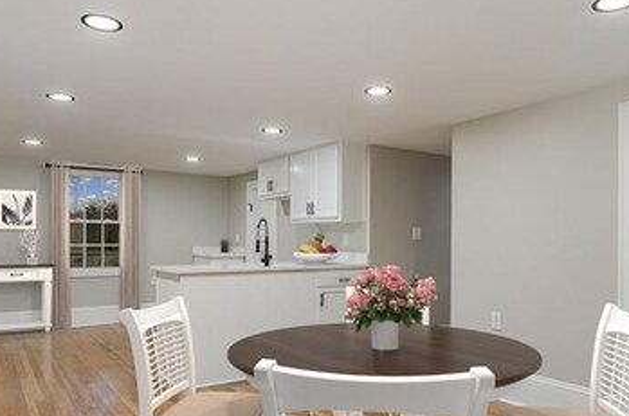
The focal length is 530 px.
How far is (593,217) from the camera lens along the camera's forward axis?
336 centimetres

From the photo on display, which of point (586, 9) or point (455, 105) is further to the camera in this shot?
point (455, 105)

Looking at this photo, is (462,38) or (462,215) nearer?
(462,38)

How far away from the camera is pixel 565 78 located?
3191 mm

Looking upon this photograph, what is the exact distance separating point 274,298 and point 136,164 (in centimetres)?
352

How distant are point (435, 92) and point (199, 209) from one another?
5.22m

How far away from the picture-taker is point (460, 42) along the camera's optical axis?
2.65 m

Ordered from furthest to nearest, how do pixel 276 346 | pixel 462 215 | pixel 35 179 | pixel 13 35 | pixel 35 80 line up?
pixel 35 179, pixel 462 215, pixel 35 80, pixel 13 35, pixel 276 346

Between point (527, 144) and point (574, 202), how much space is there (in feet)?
1.84

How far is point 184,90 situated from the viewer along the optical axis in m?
3.54

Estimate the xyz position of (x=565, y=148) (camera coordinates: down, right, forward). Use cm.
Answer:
(-39, 167, 356)

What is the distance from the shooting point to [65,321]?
661 cm

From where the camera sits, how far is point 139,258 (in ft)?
24.3

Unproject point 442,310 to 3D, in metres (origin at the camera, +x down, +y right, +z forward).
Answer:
(1.15, 1.42, 5.81)

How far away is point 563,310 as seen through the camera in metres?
3.52

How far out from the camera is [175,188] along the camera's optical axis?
25.7 ft

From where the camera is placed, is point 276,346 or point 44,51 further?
point 44,51

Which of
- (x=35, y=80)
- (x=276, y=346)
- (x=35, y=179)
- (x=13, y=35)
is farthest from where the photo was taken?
(x=35, y=179)

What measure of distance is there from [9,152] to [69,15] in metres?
4.56

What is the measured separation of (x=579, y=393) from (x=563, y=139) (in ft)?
5.51

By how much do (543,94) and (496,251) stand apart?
1.18m

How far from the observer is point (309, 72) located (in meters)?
3.15

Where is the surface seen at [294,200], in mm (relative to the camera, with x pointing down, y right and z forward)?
(-67, -218, 5901)
